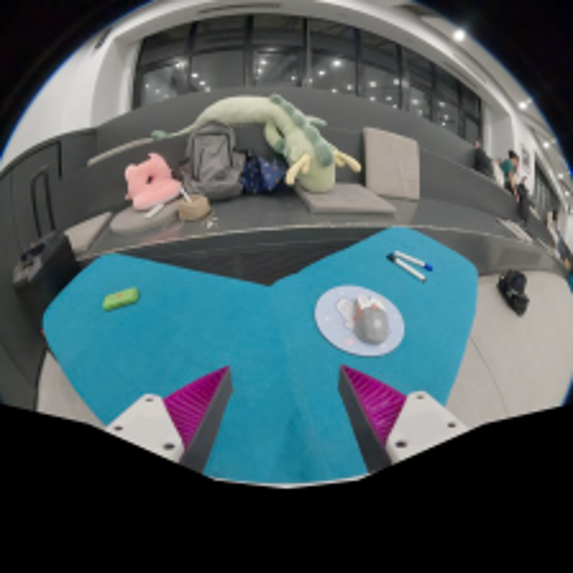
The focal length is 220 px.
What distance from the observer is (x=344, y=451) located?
246mm

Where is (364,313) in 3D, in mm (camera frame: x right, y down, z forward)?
(150, 53, 414)

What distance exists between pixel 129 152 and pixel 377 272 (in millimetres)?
1425

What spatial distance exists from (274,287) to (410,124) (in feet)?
7.43

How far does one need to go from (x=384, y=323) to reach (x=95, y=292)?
77.8 cm

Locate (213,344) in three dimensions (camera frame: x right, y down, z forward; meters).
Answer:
(-0.139, 0.110, 0.400)

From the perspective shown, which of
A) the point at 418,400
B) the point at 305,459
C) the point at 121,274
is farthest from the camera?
the point at 121,274

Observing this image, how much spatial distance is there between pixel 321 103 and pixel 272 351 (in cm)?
188.3

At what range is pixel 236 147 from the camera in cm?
104.5

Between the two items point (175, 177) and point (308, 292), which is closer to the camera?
point (308, 292)

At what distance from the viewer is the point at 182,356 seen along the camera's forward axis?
1.214 feet

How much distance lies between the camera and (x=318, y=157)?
0.90 metres

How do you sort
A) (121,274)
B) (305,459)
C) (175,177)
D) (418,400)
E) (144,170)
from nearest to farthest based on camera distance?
1. (418,400)
2. (305,459)
3. (121,274)
4. (144,170)
5. (175,177)

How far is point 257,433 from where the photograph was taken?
27.1 cm

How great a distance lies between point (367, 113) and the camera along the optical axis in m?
1.43

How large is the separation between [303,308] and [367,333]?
150 mm

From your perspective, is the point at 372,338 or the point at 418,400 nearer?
the point at 418,400

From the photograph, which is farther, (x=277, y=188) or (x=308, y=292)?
(x=277, y=188)

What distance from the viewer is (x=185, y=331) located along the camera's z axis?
41.8 centimetres

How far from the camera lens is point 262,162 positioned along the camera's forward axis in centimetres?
102.3

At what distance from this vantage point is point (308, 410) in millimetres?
303

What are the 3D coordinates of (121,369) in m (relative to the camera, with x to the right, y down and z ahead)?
(-0.325, 0.165, 0.324)

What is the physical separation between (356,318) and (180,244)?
2.178ft
